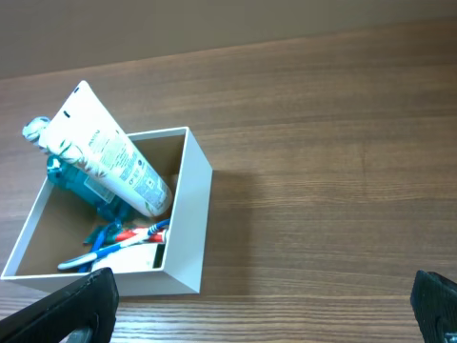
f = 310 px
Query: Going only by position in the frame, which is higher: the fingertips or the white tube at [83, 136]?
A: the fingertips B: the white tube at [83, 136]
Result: B: the white tube at [83, 136]
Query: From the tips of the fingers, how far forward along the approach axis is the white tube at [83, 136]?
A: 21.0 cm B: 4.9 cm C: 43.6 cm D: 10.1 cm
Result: A: 21.0 cm
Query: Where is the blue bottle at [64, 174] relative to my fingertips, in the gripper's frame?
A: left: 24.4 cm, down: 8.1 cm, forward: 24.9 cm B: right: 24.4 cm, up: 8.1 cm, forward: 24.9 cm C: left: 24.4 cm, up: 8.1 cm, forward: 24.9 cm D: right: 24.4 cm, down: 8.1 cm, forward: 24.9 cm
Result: A: left: 24.4 cm, down: 8.1 cm, forward: 24.9 cm
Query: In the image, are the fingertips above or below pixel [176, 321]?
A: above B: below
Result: A: above
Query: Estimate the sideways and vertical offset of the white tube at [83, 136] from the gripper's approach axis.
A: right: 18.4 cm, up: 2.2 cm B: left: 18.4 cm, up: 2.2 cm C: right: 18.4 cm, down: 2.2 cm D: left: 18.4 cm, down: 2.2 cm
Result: D: left: 18.4 cm, down: 2.2 cm
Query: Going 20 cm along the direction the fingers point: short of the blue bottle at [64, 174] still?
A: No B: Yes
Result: B: Yes
